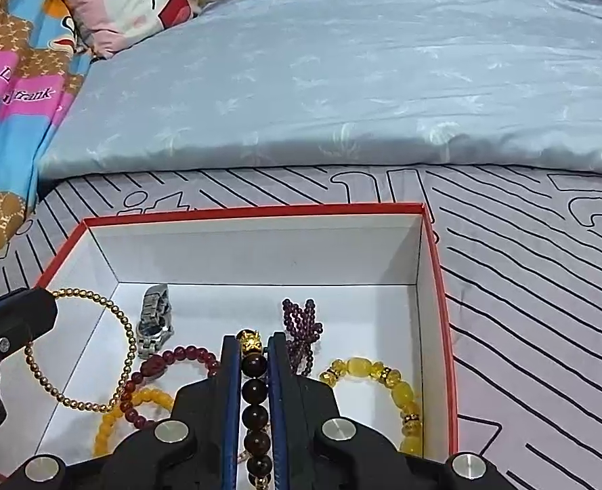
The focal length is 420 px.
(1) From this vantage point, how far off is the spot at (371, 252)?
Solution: 0.256m.
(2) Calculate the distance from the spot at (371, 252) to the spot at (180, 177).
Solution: 0.238m.
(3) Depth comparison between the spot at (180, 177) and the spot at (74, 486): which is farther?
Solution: The spot at (180, 177).
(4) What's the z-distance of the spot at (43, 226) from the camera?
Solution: 0.386m.
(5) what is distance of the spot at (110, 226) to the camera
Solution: 0.266m.
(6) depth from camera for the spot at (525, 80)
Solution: 0.434m.
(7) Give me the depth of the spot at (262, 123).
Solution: 0.403m.
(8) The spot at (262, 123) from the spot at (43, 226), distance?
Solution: 0.255m.
